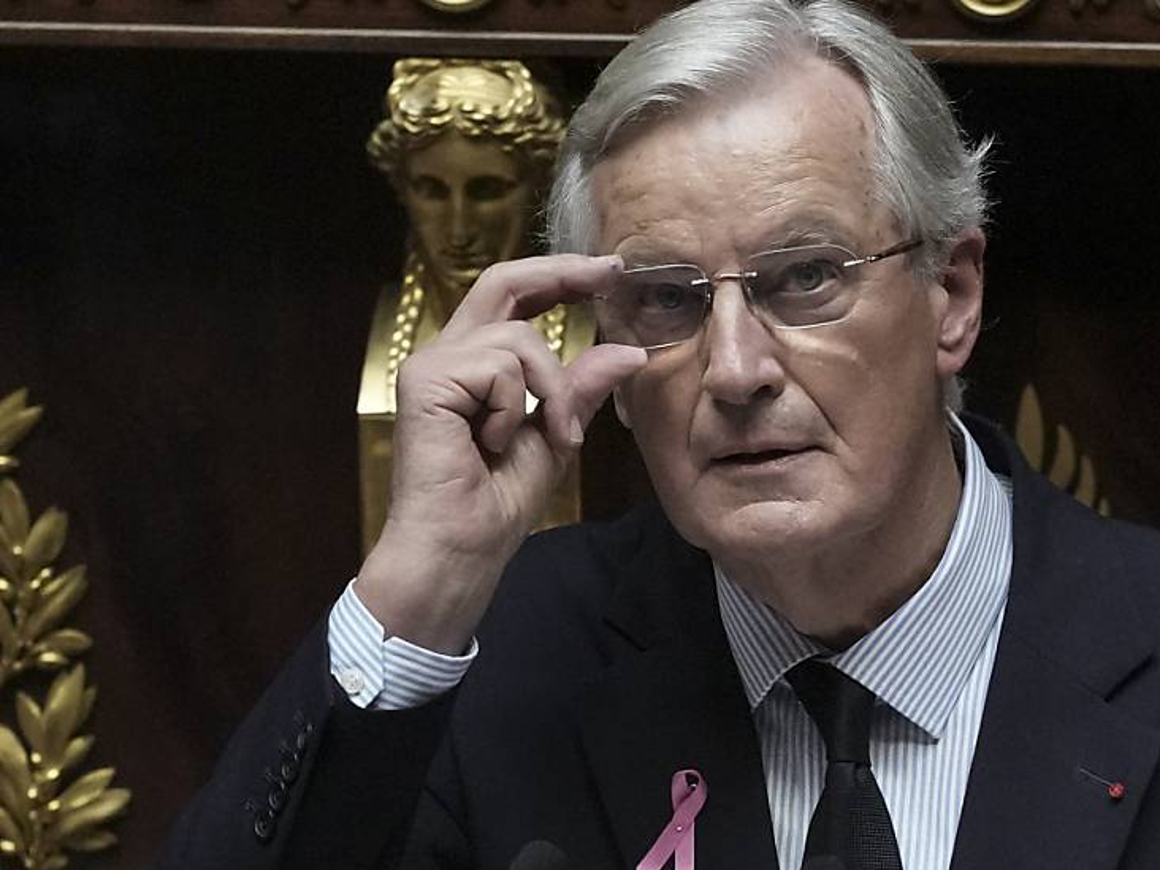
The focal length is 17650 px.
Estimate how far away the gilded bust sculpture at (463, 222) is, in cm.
819.5
